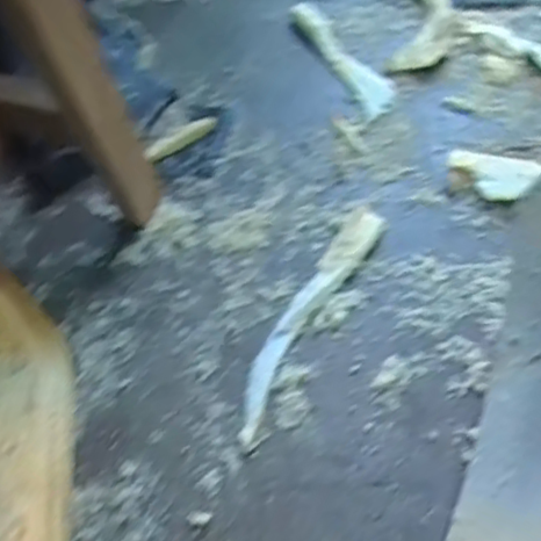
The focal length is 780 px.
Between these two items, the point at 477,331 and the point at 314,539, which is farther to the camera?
the point at 477,331

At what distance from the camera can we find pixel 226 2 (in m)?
1.04

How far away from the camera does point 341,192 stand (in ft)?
2.76

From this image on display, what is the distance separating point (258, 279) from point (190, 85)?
31.9cm

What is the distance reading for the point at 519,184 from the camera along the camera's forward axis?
0.80 metres

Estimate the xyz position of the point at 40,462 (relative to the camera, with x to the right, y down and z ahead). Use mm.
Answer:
(-195, 163, 661)

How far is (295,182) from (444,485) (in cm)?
37.4

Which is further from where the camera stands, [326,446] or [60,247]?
[60,247]

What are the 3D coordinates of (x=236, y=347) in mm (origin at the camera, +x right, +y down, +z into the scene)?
(-32, 73, 737)

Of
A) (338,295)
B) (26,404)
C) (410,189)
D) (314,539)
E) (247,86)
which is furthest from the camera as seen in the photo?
(247,86)

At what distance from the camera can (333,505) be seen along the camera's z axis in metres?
0.64

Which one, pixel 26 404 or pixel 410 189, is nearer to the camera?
pixel 26 404

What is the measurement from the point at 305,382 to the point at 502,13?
0.56 meters

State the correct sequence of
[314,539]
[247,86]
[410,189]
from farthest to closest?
[247,86] → [410,189] → [314,539]

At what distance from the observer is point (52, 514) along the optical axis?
24.73 inches

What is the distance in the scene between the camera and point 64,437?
680mm

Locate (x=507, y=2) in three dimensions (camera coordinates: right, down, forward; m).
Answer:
(0.296, -0.333, 0.984)

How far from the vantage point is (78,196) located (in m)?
0.85

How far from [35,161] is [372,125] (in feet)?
1.22

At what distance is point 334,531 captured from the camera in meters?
0.62

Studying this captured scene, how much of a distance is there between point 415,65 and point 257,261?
0.33 metres

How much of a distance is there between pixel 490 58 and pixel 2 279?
23.52 inches

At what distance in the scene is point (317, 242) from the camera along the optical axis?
80.4cm
